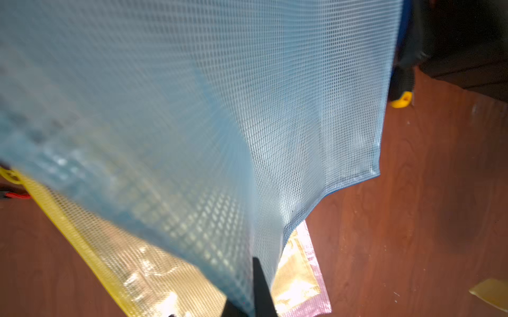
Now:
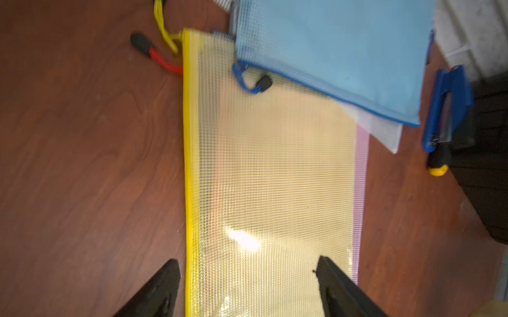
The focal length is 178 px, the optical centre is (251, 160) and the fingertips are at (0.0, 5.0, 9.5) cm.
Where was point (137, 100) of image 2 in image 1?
[28, 231]
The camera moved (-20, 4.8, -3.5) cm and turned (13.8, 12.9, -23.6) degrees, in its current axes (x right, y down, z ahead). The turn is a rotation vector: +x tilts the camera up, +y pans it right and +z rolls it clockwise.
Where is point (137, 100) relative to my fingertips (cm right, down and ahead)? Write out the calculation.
Match in image 1: (28, 231)
Lens distortion: small
Corrected for the turn = (28, 231) rotated by (-13.8, -12.9, 23.6) degrees = (-181, 164)
Shift in x = -181 - 137 = -318 px
Pixels from centre = -181 - 251 = -432 px
Depth = (focal length * move right - pixels from centre * move ahead) / shift = (178 * (-20) - (-432) * (-3.5)) / (-318) = (-3560 - 1512) / (-318) = -5072 / (-318) = 15.9 cm
Right of the camera: about -10.1 cm
Down from the camera: about -5.0 cm
Offset = (right, down, depth) - fingertips = (-10.1, -5.0, 15.9) - (0.0, 5.0, 9.5) = (-10.1, -10.0, 6.4) cm
Would closing now pinch that exact spot? no
